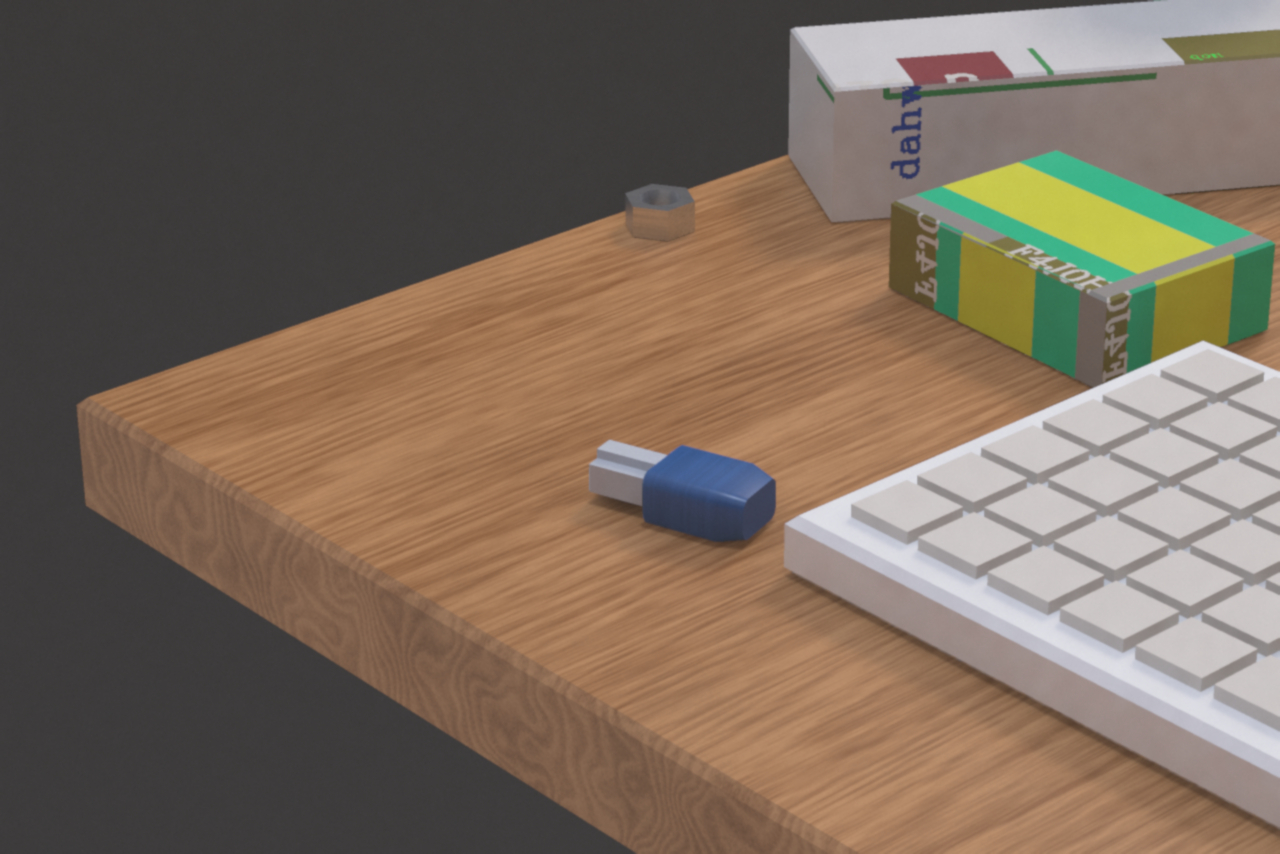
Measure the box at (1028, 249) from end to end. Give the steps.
Real size ≈ 8.7 cm
Edge pixels: (905, 198), (1242, 339)
Apparent size = √((1242 - 905)² + (339 - 198)²) = 365 px
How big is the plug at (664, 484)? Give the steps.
Real size ≈ 4.1 cm
Edge pixels: (589, 464), (774, 513)
Apparent size = √((774 - 589)² + (513 - 464)²) = 191 px
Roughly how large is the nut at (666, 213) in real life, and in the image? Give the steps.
Real size ≈ 1.8 cm
Edge pixels: (625, 213), (694, 213)
Apparent size = 694 - 625 = 69 px
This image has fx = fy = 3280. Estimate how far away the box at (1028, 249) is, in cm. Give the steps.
Distance from the camera = focal length × real size / apparent size = 3280 × 8.7 / 365 = 78.2 cm
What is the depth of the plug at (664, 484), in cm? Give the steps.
Distance from the camera = focal length × real size / apparent size = 3280 × 4.1 / 191 = 70.4 cm
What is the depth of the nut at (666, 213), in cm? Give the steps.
Distance from the camera = focal length × real size / apparent size = 3280 × 1.8 / 69 = 85.6 cm
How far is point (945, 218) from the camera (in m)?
0.780
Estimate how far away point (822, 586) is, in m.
0.665
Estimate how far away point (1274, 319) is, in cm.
78.4
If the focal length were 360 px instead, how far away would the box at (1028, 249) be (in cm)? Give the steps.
Distance from the camera = focal length × real size / apparent size = 360 × 8.7 / 365 = 8.6 cm
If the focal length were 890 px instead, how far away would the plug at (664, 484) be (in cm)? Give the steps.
Distance from the camera = focal length × real size / apparent size = 890 × 4.1 / 191 = 19.1 cm
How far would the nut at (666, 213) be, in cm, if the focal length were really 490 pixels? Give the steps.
Distance from the camera = focal length × real size / apparent size = 490 × 1.8 / 69 = 12.8 cm
